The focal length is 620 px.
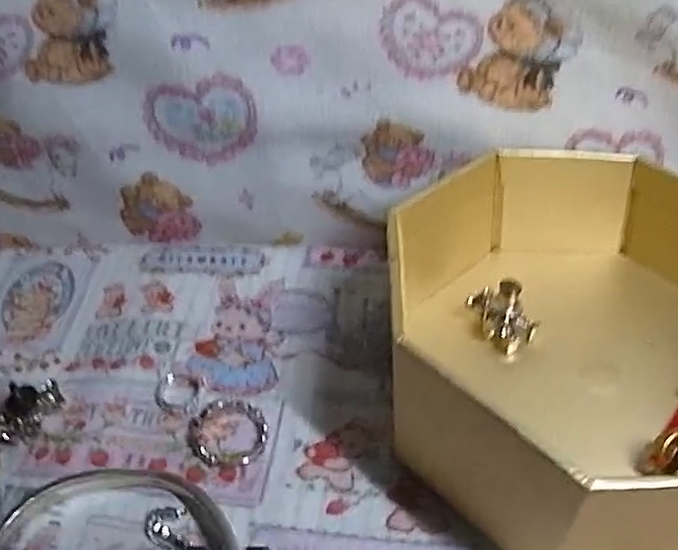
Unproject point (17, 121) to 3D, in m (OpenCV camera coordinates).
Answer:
(-0.106, -0.058, 0.188)

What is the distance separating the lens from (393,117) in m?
0.185

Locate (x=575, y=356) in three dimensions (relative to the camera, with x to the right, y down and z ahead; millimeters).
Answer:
(70, 21, 171)

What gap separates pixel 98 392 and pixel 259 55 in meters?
0.111

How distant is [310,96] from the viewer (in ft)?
0.598

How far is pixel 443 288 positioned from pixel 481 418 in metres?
0.085

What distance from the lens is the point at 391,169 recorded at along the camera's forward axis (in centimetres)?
19.8

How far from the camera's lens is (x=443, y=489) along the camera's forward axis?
137 mm

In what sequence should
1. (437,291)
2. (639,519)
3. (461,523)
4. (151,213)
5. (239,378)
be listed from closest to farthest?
(639,519) → (461,523) → (239,378) → (437,291) → (151,213)

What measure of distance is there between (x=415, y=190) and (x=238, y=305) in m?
0.069

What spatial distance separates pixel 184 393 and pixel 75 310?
5.9cm

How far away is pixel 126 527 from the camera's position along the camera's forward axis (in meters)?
0.135

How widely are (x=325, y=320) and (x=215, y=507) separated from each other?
0.070 m

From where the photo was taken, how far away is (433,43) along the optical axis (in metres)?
0.169

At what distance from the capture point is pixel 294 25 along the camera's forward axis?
168 millimetres

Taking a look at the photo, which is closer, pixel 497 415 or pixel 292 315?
pixel 497 415

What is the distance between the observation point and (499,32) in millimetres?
164

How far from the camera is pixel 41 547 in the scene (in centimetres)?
13.0

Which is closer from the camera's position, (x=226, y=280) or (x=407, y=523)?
(x=407, y=523)

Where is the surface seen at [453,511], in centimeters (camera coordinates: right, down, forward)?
(2.9, 5.5, 13.9)

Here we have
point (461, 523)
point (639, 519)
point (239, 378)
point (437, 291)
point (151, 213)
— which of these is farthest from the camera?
point (151, 213)

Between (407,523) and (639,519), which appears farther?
(407,523)

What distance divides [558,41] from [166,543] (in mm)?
172
